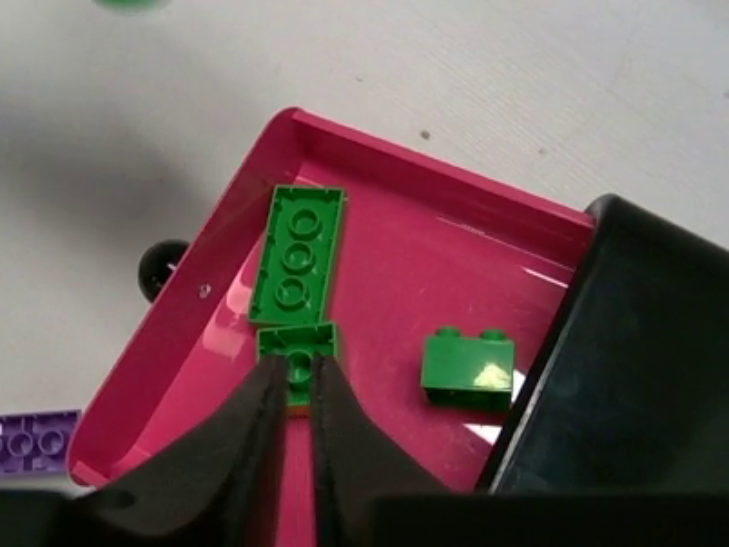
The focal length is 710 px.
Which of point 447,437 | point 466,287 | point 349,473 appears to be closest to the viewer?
point 349,473

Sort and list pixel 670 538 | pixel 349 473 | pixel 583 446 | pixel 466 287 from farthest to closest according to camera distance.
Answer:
pixel 466 287 → pixel 583 446 → pixel 349 473 → pixel 670 538

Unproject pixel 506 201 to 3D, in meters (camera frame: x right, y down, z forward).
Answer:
(0.054, -0.027, 0.277)

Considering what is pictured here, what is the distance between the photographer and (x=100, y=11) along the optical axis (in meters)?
0.46

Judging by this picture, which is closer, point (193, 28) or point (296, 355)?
point (296, 355)

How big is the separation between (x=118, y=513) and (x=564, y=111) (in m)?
0.44

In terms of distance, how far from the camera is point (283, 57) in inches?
17.97

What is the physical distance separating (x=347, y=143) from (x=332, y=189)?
0.068 feet

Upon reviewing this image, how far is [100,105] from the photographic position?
43.9 centimetres

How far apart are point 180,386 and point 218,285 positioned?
0.149 ft

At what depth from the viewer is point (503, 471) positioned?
0.703ft

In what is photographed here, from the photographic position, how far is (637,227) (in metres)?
0.24

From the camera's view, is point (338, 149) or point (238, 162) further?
point (238, 162)

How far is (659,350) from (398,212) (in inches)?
4.88

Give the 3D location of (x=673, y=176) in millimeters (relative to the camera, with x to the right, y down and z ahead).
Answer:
(191, -60, 450)

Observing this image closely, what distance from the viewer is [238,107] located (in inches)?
17.48

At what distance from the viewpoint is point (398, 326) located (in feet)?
0.95

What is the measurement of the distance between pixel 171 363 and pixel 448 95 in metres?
0.26

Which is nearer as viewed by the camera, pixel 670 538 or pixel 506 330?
pixel 670 538

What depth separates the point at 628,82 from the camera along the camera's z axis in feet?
1.53

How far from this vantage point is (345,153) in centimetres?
30.7

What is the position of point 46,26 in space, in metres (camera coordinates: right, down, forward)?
(-0.207, -0.161, 0.452)

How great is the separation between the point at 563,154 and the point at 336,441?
0.39m
